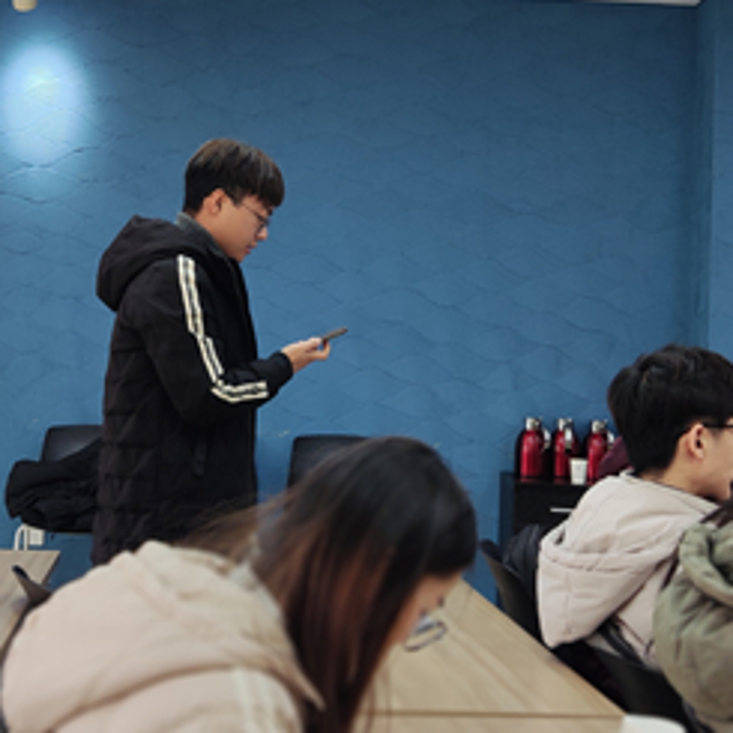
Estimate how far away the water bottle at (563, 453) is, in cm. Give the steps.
Endpoints: (566, 417), (560, 482)
Physical size ≈ 27.4 cm
Apparent size = √((566 - 560)² + (482 - 417)²) = 65 px
Focal length ≈ 1300 px
Distance = focal length · physical size / apparent size = 1300 · 27.4 / 65 = 548.0 cm
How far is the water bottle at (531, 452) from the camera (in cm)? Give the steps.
Endpoints: (531, 416), (531, 479)
Physical size ≈ 26.9 cm
Apparent size = 479 - 416 = 63 px
Distance = focal length · physical size / apparent size = 1300 · 26.9 / 63 = 555.1 cm
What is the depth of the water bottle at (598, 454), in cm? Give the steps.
Endpoints: (597, 419), (595, 484)
Physical size ≈ 27.3 cm
Apparent size = √((597 - 595)² + (484 - 419)²) = 65 px
Distance = focal length · physical size / apparent size = 1300 · 27.3 / 65 = 546.0 cm
